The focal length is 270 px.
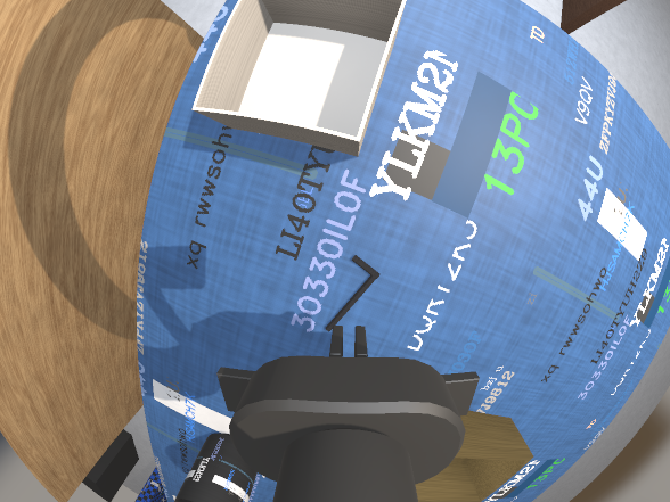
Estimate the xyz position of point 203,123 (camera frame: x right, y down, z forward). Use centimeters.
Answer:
(-10.8, -10.4, 19.0)

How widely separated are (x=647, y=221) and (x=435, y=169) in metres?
0.296

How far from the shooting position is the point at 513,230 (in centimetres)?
19.1

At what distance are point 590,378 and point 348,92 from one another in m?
0.427

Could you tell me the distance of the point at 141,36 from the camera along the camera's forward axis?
0.320m

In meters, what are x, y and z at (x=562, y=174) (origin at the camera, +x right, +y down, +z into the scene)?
(0.197, -0.070, 0.176)

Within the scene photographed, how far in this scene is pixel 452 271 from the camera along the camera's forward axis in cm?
20.2

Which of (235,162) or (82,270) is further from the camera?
(82,270)

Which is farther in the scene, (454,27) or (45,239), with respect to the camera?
(45,239)

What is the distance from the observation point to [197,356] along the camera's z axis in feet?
0.777

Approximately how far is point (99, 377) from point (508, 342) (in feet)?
2.943

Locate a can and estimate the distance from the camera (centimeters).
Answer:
(217,486), 18.3 centimeters

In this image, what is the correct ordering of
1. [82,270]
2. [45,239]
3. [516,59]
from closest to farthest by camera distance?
[516,59]
[45,239]
[82,270]

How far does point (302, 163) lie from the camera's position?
193 millimetres

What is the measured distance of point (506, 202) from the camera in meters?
0.187

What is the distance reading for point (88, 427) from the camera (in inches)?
16.90

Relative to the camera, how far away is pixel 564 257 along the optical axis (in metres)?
0.191

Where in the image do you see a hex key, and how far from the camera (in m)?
[358, 293], 0.206 m

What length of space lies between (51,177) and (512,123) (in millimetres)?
627

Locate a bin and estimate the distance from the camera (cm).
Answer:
(302,62), 17.3 cm
